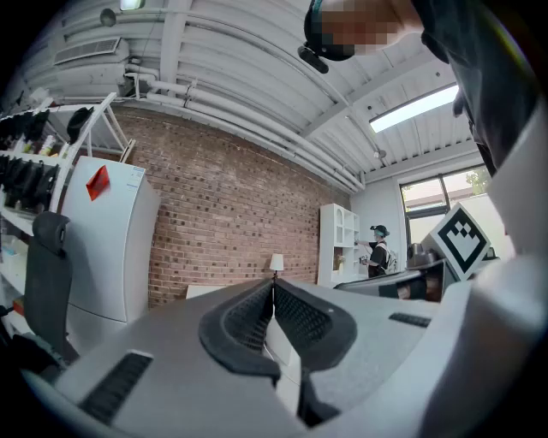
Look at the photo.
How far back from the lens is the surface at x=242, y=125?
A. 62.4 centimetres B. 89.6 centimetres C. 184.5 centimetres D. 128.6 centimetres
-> D
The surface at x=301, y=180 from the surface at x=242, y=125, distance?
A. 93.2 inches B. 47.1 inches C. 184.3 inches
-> B
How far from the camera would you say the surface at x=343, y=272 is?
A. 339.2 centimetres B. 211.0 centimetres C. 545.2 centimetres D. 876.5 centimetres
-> B
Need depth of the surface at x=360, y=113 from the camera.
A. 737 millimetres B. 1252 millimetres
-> B
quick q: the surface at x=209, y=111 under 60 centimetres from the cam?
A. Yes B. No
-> B
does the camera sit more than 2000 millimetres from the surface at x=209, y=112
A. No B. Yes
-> A
